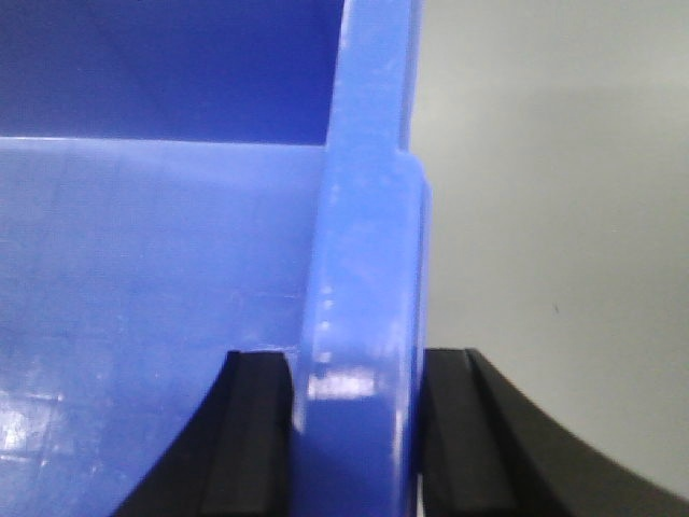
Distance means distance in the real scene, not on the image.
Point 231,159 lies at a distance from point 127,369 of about 13.0 centimetres.
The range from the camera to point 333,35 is 22.5 centimetres.
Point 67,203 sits 31.6 centimetres from the camera.
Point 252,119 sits 28.9 centimetres from the camera.
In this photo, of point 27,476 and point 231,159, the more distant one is point 231,159.
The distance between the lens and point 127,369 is 27.6 centimetres.
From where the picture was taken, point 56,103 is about 29.4 centimetres away.
